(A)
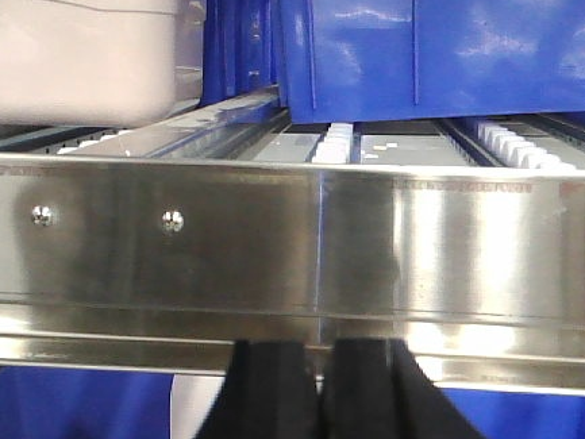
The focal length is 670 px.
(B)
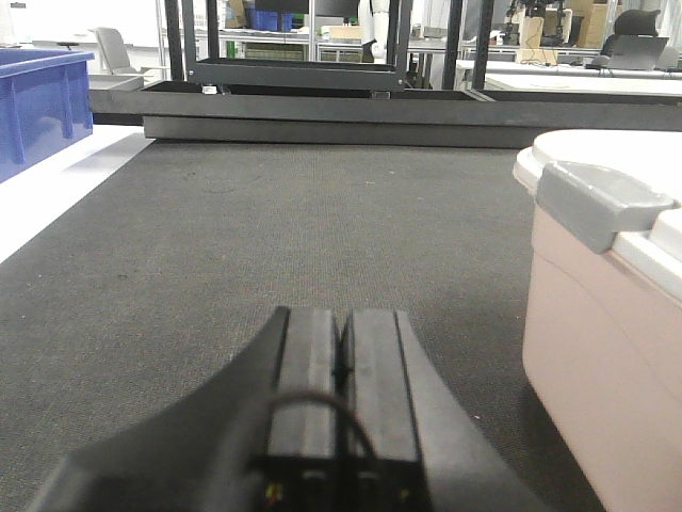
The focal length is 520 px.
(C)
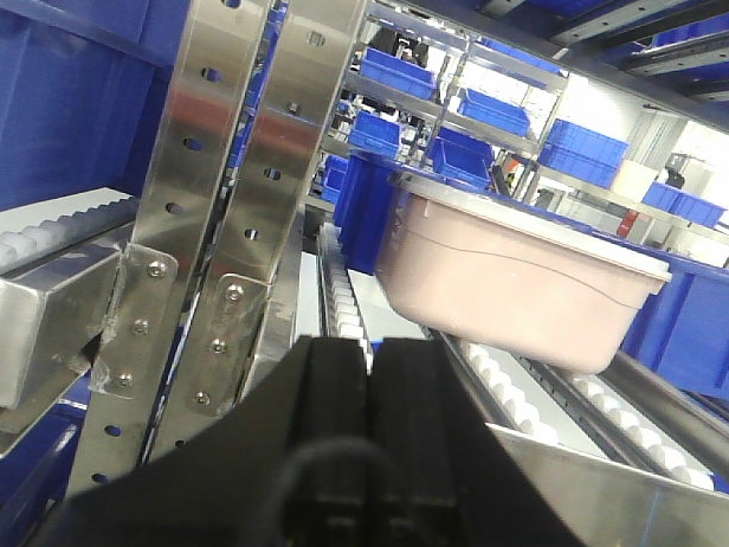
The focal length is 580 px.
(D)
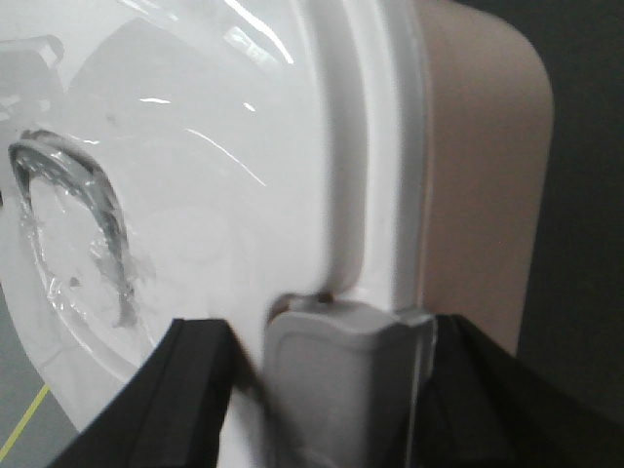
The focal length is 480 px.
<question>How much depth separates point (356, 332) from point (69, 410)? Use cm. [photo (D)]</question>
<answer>Around 17.2 cm</answer>
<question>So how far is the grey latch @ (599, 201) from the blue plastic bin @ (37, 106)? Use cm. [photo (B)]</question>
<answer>Around 82.9 cm</answer>
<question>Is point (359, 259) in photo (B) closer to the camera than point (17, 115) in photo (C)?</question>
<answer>No</answer>
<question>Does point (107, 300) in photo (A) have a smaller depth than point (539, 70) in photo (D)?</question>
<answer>No</answer>
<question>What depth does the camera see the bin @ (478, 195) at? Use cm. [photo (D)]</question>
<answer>Around 9.8 cm</answer>
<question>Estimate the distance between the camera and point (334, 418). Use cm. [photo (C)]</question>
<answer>Around 8.9 cm</answer>
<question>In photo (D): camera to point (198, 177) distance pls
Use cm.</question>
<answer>Around 10.9 cm</answer>
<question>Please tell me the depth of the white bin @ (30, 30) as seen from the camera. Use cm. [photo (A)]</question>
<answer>Around 52.8 cm</answer>
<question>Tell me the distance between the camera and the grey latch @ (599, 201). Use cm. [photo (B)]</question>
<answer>Around 21.5 cm</answer>
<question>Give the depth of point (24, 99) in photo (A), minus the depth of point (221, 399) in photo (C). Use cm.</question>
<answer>7.9 cm</answer>
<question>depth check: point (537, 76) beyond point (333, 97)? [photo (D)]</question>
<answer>Yes</answer>
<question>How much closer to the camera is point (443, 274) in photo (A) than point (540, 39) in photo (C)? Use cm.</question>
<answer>69.7 cm</answer>
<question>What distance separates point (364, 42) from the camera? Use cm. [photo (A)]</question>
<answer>Around 62.9 cm</answer>
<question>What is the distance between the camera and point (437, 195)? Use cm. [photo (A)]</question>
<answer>Around 27.1 cm</answer>
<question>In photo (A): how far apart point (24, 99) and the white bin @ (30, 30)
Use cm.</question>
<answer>Around 5.7 cm</answer>
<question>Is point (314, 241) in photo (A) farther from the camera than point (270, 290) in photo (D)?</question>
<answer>Yes</answer>
